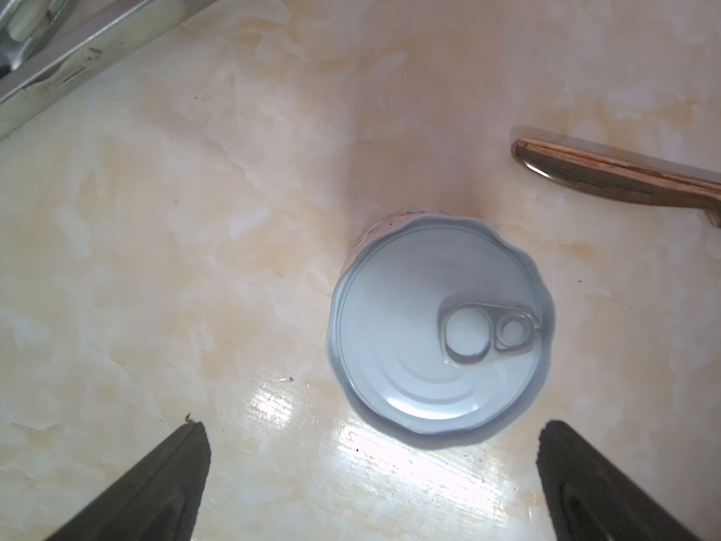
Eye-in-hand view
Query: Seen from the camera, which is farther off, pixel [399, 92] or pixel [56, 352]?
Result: Pixel [56, 352].
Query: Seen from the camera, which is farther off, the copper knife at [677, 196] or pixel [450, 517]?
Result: Pixel [450, 517].
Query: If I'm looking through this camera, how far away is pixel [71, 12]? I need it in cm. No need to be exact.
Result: 15 cm.
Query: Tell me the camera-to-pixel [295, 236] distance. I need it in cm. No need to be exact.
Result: 17 cm.
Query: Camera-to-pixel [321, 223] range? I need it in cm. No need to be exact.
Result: 17 cm.
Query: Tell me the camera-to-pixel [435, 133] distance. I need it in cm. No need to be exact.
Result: 16 cm.
